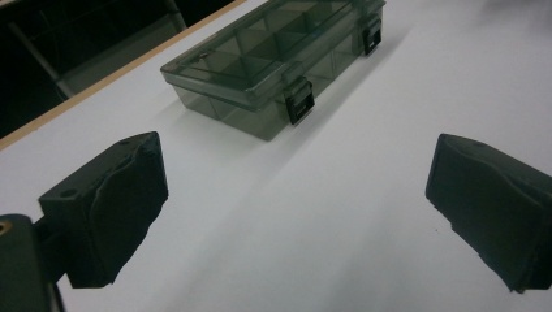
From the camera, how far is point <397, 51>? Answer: 27.7 cm
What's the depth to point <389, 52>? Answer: 28.0 cm
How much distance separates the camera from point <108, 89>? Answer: 39.0 cm
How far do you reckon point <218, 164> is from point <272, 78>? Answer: 7.8 cm
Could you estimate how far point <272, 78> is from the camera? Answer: 20.1 cm
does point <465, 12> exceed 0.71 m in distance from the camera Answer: no
